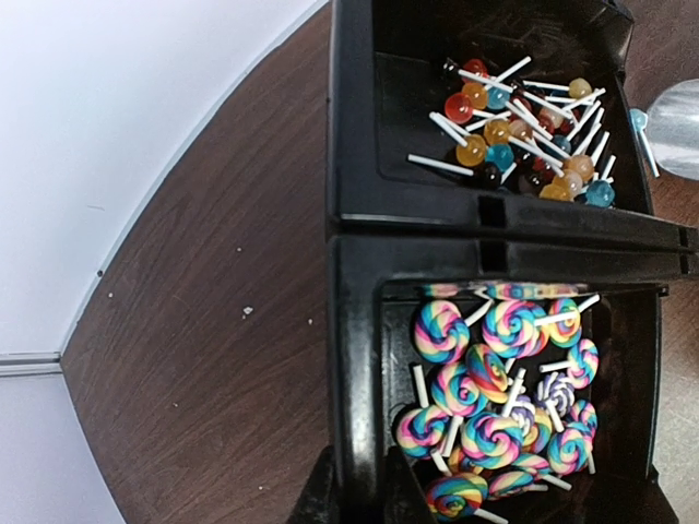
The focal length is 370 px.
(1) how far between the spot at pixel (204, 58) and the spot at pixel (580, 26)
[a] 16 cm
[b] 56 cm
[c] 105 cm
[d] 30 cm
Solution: [d] 30 cm
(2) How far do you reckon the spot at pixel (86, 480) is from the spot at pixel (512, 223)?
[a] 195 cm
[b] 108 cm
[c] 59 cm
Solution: [c] 59 cm
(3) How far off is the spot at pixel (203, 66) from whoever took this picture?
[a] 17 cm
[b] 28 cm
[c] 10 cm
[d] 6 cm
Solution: [b] 28 cm
